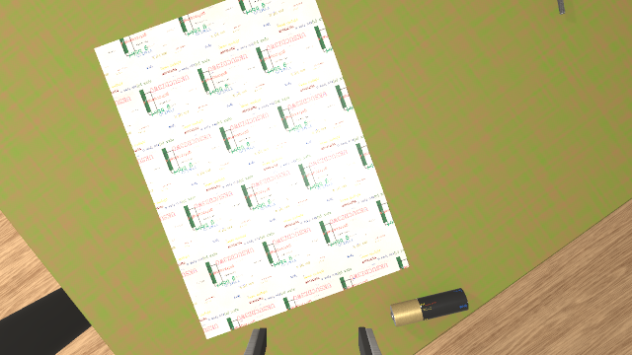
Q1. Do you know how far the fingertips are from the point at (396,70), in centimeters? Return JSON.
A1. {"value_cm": 31}

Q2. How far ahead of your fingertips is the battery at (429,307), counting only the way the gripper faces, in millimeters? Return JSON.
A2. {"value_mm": 242}

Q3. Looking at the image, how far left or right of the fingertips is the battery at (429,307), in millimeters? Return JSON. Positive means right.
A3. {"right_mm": 108}

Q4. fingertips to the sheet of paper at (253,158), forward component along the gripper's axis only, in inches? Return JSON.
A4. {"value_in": 11}

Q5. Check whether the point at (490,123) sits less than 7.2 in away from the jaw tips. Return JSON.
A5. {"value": false}

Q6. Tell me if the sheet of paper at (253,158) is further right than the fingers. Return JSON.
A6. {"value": false}

